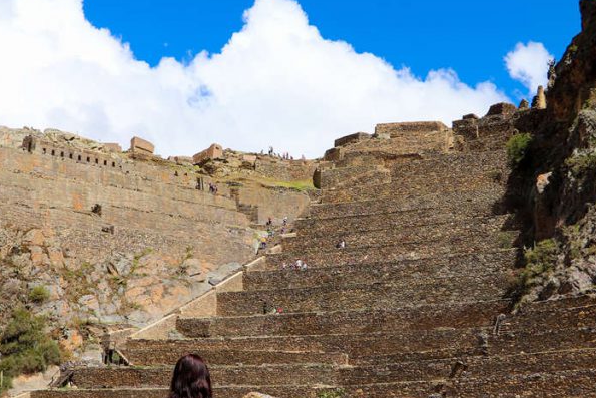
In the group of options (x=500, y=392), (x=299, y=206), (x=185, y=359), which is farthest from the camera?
(x=299, y=206)

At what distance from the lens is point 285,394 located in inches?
1041

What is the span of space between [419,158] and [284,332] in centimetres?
1934

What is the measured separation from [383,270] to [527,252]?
19.5ft

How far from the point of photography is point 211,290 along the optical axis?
36.8m

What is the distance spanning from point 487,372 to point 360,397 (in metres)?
3.80

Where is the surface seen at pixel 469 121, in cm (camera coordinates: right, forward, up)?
(887, 5285, 399)

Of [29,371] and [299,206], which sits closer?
[29,371]

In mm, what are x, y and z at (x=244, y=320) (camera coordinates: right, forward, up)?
(-1751, 33259, -3999)

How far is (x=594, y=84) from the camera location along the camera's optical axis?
38.5 m

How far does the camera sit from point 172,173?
164 ft

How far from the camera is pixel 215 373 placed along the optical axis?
28.5 m

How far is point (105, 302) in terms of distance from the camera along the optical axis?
3717cm

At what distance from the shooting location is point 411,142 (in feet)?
174

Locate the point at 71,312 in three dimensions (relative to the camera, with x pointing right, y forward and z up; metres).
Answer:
(-8.03, 35.61, -4.01)

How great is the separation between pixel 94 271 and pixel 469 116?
2469 centimetres

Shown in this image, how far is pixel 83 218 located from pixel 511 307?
18.2m

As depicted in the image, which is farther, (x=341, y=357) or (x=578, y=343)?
(x=341, y=357)

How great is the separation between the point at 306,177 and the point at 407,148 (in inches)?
622

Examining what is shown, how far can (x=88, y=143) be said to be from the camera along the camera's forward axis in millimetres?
58094

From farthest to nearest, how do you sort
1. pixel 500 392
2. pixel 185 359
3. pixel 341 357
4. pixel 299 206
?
pixel 299 206 > pixel 341 357 > pixel 500 392 > pixel 185 359

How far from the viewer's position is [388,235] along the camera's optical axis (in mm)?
39223

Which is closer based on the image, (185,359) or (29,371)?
(185,359)
